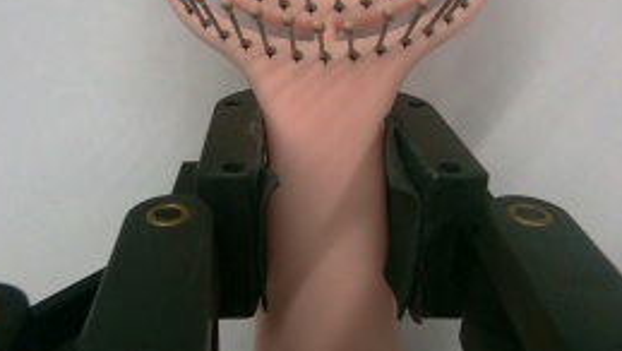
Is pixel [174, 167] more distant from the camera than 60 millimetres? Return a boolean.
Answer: true
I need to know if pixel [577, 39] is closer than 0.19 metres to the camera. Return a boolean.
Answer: true
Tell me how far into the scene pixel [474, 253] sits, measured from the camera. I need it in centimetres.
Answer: approximately 7.7 centimetres
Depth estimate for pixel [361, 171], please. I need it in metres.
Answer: approximately 0.093 metres
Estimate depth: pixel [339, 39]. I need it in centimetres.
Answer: approximately 9.5 centimetres
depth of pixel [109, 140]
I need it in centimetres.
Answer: approximately 13.6 centimetres
